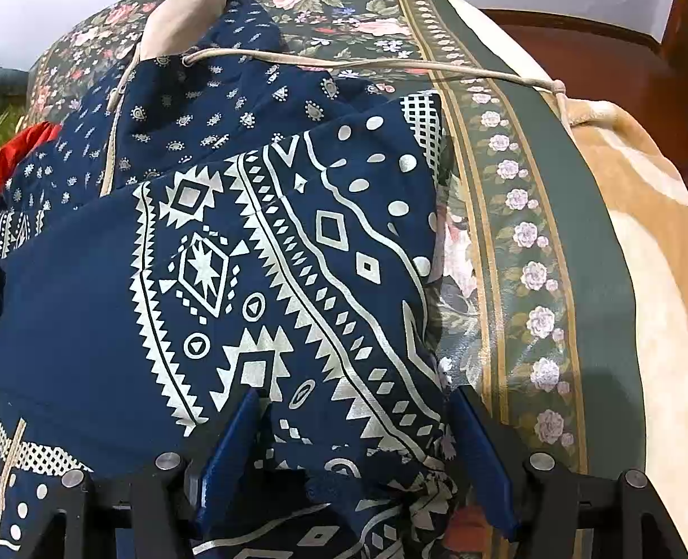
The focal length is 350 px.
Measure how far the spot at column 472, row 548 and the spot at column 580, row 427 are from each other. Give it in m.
0.054 meters
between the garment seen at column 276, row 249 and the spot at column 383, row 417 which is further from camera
the garment seen at column 276, row 249
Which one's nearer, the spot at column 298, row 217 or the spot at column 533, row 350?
the spot at column 533, row 350
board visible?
no
